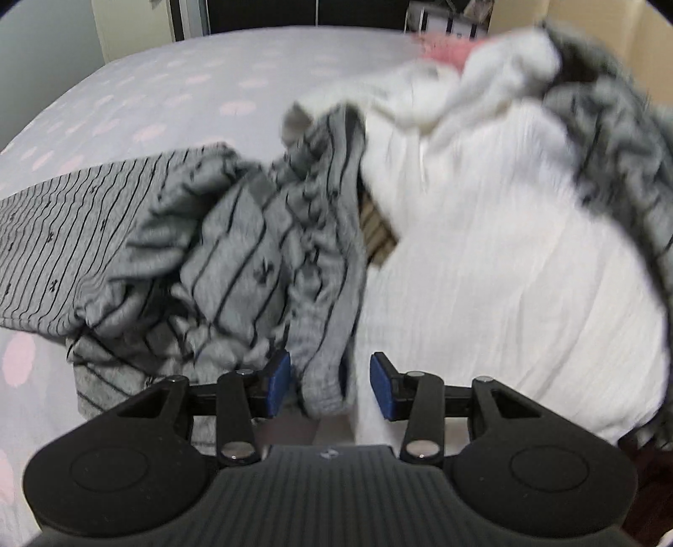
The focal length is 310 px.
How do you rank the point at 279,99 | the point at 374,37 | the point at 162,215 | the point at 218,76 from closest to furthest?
the point at 162,215 < the point at 279,99 < the point at 218,76 < the point at 374,37

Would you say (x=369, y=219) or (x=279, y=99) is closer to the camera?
(x=369, y=219)

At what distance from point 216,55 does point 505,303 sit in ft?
3.486

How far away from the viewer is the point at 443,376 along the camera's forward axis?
149 millimetres

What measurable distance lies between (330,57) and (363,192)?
71.4 centimetres

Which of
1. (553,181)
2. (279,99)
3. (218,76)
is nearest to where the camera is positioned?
(553,181)

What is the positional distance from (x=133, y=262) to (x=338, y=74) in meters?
0.651

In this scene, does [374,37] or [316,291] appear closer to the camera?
[316,291]

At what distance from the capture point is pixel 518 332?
0.442 ft

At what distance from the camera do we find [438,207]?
17.7cm

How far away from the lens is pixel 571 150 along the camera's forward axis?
166mm

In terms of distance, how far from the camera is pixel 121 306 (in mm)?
187

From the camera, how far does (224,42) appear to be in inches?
34.50

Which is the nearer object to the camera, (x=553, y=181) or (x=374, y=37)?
(x=553, y=181)

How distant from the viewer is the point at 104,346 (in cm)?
22.4

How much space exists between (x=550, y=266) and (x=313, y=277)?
0.537 feet

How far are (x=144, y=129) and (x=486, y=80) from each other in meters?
0.565

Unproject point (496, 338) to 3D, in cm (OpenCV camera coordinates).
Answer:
(8.0, 2.7, 13.9)

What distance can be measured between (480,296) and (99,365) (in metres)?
0.306

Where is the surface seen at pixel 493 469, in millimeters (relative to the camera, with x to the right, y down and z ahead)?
(30, 35, 46)

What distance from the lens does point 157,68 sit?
73.5 cm

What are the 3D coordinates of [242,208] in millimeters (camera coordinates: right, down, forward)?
(-65, -53, 212)

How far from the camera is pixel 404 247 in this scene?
0.605ft
